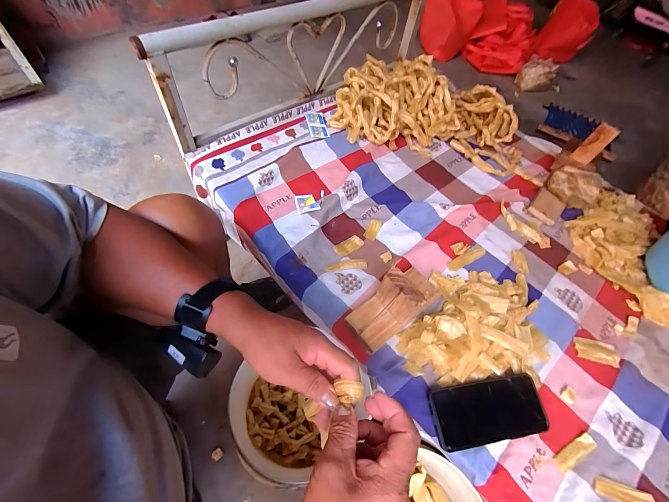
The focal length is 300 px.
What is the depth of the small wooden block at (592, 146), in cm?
70.2
